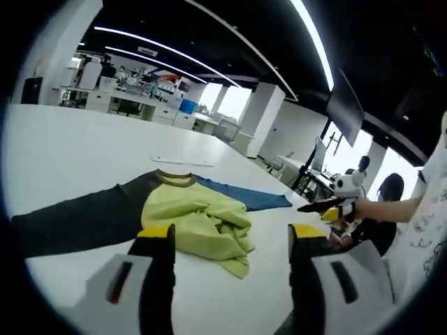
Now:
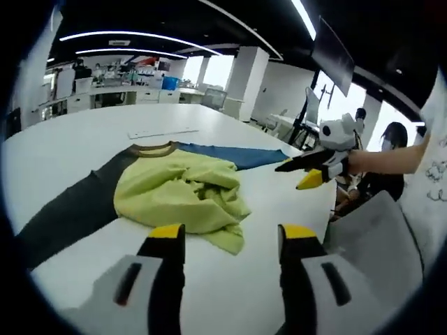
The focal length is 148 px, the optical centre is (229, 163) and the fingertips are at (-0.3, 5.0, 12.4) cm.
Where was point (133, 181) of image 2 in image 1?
[161, 206]
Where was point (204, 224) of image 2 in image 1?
[220, 253]
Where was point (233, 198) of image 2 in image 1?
[244, 235]
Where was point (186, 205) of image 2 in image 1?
[207, 236]
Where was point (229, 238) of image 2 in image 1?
[237, 266]
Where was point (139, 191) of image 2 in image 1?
[166, 216]
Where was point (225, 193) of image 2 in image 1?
[238, 231]
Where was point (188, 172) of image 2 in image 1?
[209, 208]
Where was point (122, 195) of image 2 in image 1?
[150, 217]
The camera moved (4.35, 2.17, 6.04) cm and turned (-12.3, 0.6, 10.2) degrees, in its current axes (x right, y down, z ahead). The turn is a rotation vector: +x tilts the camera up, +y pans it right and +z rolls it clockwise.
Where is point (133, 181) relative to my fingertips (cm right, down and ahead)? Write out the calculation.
Same point in image 1: (161, 206)
Lens distortion: too large to triangulate
Depth by eye ~ 22.2 cm
Right of the camera ~ -17.3 cm
Down from the camera ~ 3.3 cm
Offset = (right, down, depth) - fingertips = (-17.3, 3.3, 22.2) - (-0.3, 5.0, 12.4) = (-17.0, -1.7, 9.8) cm
Between the fingers? no
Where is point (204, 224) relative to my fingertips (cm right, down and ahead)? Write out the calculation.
Same point in image 1: (220, 253)
Lens distortion: too large to triangulate
Depth by eye ~ 20.1 cm
Right of the camera ~ -3.8 cm
Down from the camera ~ 9.0 cm
Offset = (right, down, depth) - fingertips = (-3.8, 9.0, 20.1) - (-0.3, 5.0, 12.4) = (-3.5, 4.0, 7.7) cm
Between the fingers? no
